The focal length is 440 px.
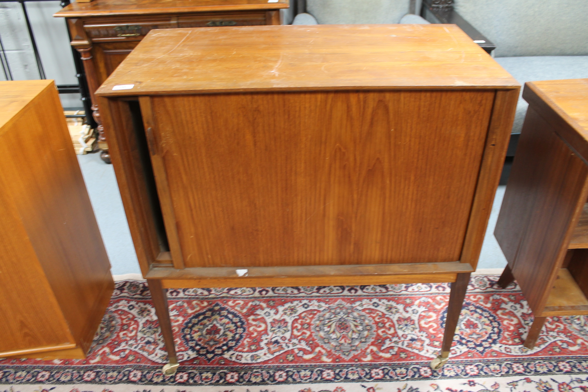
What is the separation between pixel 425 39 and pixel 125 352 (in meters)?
1.29

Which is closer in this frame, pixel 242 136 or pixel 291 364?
pixel 242 136

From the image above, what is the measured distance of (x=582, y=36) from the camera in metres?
2.30

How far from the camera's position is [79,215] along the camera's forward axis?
1.38m

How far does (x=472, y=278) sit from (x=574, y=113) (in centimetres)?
74

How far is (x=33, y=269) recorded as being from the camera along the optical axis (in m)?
1.16

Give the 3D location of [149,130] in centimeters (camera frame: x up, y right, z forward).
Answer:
(13, -29, 90)

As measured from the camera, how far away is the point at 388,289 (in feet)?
5.32

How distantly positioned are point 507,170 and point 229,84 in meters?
1.64

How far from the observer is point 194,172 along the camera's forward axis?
96 cm

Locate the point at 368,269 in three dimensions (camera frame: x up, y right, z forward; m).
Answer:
(-0.18, 0.18, 1.09)

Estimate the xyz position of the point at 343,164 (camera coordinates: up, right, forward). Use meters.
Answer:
(0.07, 0.11, 0.95)

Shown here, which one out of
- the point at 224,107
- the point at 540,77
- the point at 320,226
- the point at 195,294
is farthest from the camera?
the point at 540,77

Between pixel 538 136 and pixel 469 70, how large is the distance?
19.6 inches

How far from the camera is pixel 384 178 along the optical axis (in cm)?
97

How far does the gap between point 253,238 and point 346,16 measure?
1.79m

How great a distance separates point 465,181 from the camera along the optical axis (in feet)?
3.18

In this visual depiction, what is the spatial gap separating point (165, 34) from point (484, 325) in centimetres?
134

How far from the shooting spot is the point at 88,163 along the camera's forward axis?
7.93ft

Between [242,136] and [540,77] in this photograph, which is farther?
[540,77]

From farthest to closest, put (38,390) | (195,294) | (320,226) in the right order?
(195,294), (38,390), (320,226)

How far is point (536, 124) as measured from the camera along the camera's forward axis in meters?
1.29

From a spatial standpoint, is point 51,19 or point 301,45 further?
point 51,19
